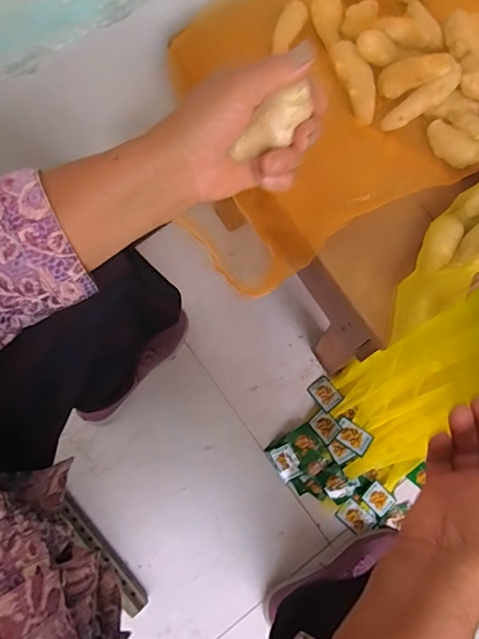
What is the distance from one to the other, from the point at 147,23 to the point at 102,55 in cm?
6.2

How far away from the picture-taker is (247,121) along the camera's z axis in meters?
0.303

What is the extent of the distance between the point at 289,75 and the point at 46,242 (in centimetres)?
18.6

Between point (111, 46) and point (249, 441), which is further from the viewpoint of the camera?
point (249, 441)

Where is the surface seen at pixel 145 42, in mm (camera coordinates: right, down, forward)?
(-108, -321, 544)

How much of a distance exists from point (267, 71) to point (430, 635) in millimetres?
331

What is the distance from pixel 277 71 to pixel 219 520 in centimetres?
68.8

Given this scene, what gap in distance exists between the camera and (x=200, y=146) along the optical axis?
30.4 cm

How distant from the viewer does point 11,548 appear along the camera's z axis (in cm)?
28.4

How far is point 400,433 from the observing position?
2.516 ft

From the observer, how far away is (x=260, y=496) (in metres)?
0.784

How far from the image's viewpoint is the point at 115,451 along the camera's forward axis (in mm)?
818

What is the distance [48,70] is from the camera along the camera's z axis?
515 mm

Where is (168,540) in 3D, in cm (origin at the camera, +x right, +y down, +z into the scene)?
(-11.3, 35.4, 77.8)

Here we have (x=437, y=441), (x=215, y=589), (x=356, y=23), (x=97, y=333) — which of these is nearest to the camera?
(x=437, y=441)

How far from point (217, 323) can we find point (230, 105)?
58.3 centimetres

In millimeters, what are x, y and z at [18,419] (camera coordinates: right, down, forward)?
(-183, 83, 405)

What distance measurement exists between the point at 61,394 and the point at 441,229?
0.371m

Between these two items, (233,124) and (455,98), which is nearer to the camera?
(233,124)

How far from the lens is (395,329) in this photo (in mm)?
423

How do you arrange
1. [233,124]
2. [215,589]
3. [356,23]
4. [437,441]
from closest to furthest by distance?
[233,124], [437,441], [356,23], [215,589]

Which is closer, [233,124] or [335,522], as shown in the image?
[233,124]

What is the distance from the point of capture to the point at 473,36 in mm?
477
